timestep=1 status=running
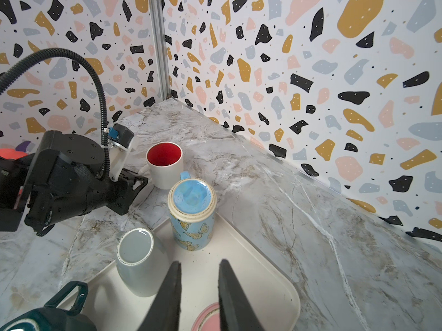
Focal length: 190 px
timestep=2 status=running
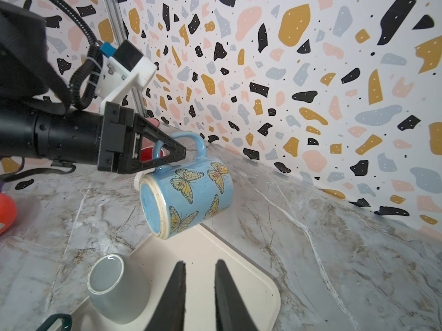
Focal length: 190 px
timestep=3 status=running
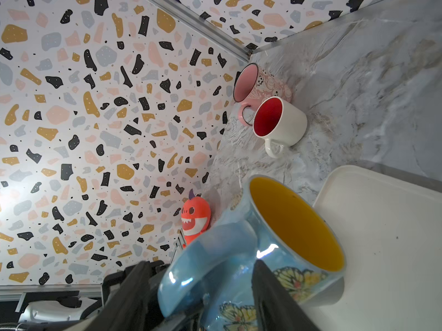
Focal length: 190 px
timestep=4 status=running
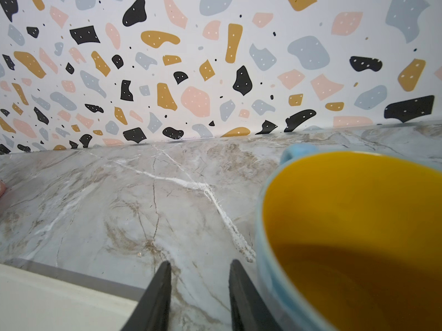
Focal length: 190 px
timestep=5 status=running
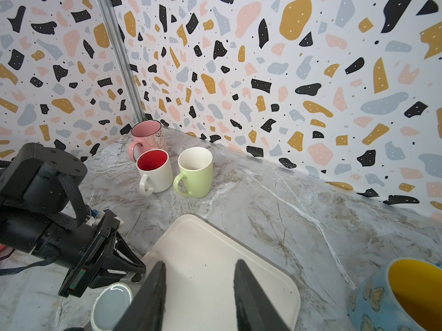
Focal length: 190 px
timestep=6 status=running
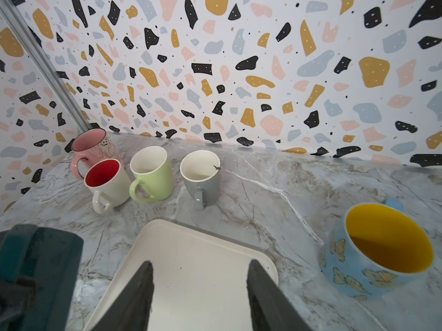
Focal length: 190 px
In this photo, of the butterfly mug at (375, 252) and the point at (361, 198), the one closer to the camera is the butterfly mug at (375, 252).
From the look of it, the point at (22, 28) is 46.3 cm from the camera.
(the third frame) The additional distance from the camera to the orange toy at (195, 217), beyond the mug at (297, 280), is 47.4 cm.
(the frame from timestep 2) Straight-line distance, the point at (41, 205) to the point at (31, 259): 15.1 cm.
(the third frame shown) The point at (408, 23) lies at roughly 32.1 cm from the camera.
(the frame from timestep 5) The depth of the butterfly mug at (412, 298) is 29.0 cm.
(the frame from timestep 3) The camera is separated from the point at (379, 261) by 27.9 cm.
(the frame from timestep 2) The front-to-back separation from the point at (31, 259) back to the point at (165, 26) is 17.7 cm.
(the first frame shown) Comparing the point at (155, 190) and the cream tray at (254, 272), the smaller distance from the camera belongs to the cream tray at (254, 272).
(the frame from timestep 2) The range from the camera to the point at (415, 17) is 31.1 cm.
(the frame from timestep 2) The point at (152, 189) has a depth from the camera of 20.7 cm.
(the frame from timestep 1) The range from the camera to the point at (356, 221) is 45.6 cm.
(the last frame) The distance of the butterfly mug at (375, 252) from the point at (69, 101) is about 90.3 cm.
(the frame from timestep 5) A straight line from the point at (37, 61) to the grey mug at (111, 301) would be 62.6 cm long.
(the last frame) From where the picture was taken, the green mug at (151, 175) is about 36.6 cm away.
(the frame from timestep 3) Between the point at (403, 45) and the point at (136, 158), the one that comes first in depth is the point at (403, 45).
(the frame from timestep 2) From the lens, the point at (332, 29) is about 36.2 cm away.
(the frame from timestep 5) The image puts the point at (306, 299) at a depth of 33.0 cm.
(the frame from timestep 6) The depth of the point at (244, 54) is 41.2 cm.
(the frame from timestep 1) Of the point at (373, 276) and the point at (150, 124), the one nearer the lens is the point at (373, 276).
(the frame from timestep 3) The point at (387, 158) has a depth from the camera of 30.0 cm.
